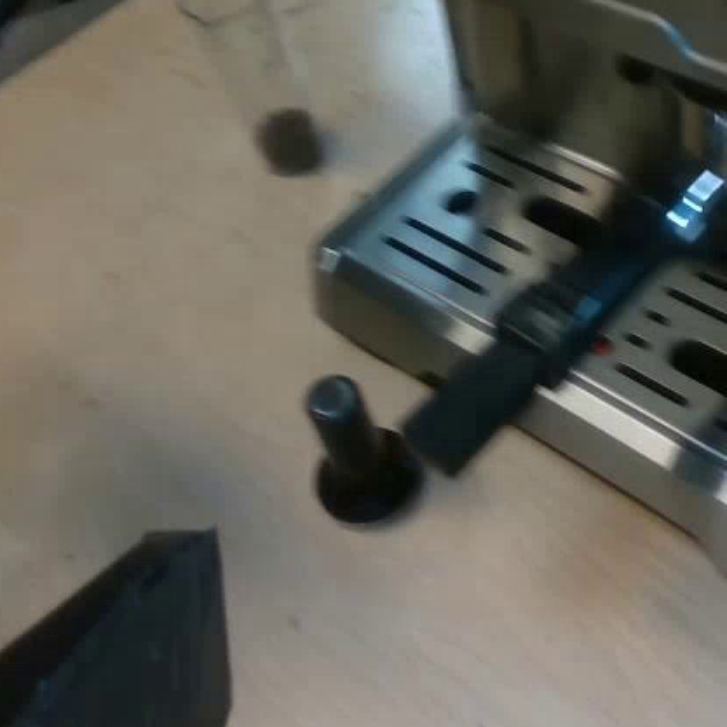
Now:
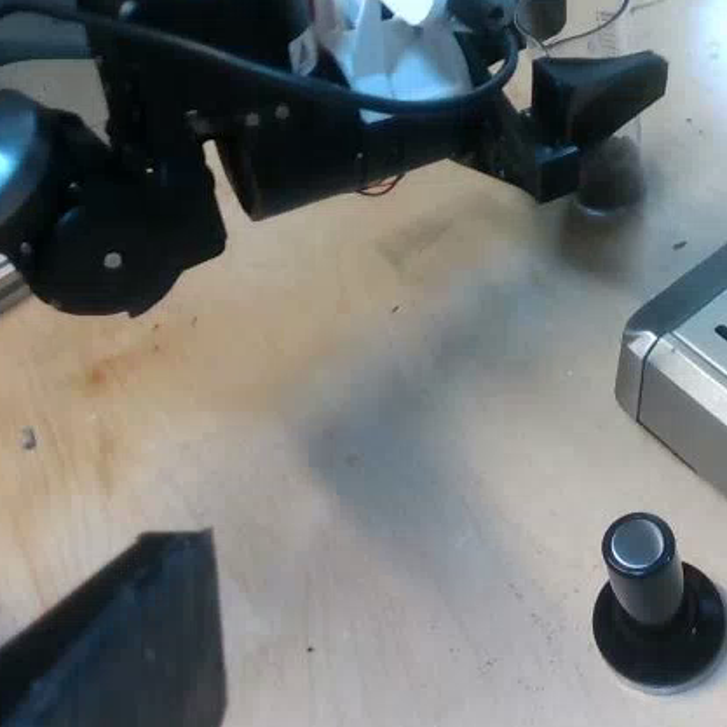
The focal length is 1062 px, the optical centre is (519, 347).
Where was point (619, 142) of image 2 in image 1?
[295, 113]
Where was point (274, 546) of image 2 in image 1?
[21, 489]
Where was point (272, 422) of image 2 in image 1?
[4, 390]
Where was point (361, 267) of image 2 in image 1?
[72, 248]
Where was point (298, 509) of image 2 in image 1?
[40, 456]
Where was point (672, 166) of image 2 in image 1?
[344, 133]
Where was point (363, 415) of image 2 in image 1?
[91, 370]
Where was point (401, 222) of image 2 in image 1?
[106, 205]
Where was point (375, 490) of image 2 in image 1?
[111, 428]
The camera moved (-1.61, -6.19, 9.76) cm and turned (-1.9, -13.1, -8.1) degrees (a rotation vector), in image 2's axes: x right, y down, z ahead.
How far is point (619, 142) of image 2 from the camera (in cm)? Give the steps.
Same point in image 1: (295, 113)
Lens distortion: small
With the camera's turn undone = (295, 113) rotated by (1.9, 13.1, 8.1) degrees = (577, 68)
Disparity in y = 68 - 142 = -74 px
Pixels from centre = 68 - 347 = -279 px
Depth = (focal length * move down - pixels from centre * move ahead) / disparity = (1062 * (-6.19) - (-279) * 9.76) / (-74) = (-6573.78 - (-2723.04)) / (-74) = -3850.74 / (-74) = 52.0 cm
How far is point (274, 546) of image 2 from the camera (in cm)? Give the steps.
Same point in image 1: (21, 489)
Lens distortion: small
With the camera's turn undone = (21, 489) rotated by (1.9, 13.1, 8.1) degrees = (282, 394)
Disparity in y = 394 - 546 = -152 px
Pixels from centre = 394 - 347 = 47 px
Depth = (focal length * move down - pixels from centre * move ahead) / disparity = (1062 * (-6.19) - 47 * 9.76) / (-152) = (-6573.78 - 458.72) / (-152) = -7032.5 / (-152) = 46.3 cm
